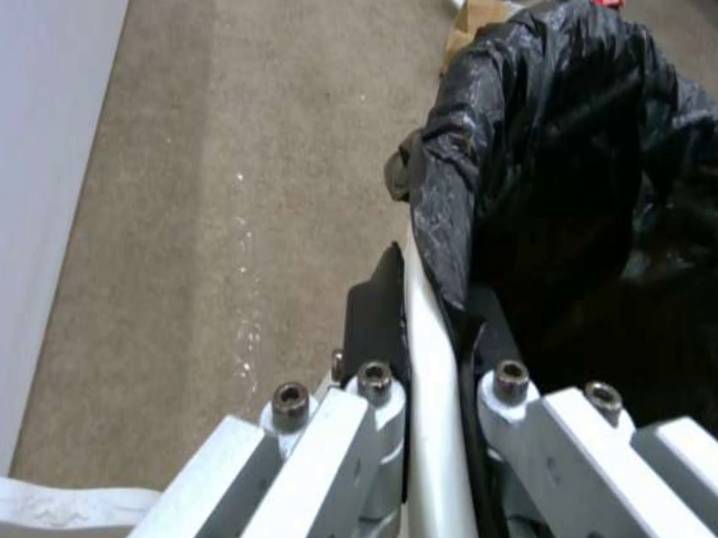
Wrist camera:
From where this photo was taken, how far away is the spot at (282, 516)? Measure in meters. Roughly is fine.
0.06
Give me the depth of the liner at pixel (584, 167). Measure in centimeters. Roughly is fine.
17
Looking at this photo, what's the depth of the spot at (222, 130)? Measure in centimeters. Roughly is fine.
65
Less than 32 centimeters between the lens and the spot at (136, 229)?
No
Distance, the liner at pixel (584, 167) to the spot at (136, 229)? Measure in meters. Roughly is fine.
0.52
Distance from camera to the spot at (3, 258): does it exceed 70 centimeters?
No
